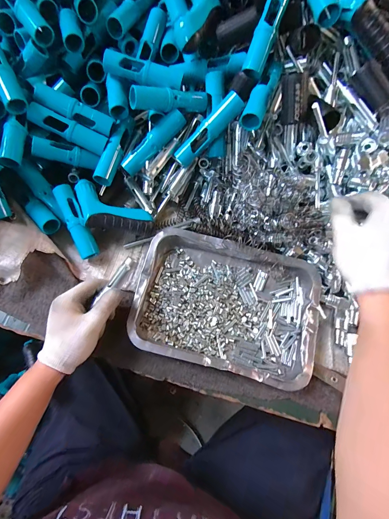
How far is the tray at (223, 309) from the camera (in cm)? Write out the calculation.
Opposite edges: (130, 283), (317, 332)
Actual span ~ 28.3 cm
Span in the image = sqrt((317 - 130)**2 + (332 - 283)**2) = 193 px
Focal length ~ 270 px
Distance = focal length * actual span / span in the image = 270 * 28.3 / 193 = 39.6 cm
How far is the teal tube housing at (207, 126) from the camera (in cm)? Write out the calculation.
Opposite edges: (240, 97), (179, 164)
Actual span ~ 13.7 cm
Span in the image = sqrt((240 - 179)**2 + (164 - 97)**2) = 91 px
Distance = focal length * actual span / span in the image = 270 * 13.7 / 91 = 40.6 cm
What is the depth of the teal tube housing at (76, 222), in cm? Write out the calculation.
Opposite edges: (58, 185), (91, 257)
Actual span ~ 12.5 cm
Span in the image = sqrt((91 - 58)**2 + (257 - 185)**2) = 79 px
Distance = focal length * actual span / span in the image = 270 * 12.5 / 79 = 42.7 cm
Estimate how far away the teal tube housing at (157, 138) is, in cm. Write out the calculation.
Opposite edges: (124, 171), (182, 114)
Actual span ~ 13.0 cm
Span in the image = sqrt((182 - 124)**2 + (171 - 114)**2) = 81 px
Distance = focal length * actual span / span in the image = 270 * 13.0 / 81 = 43.3 cm
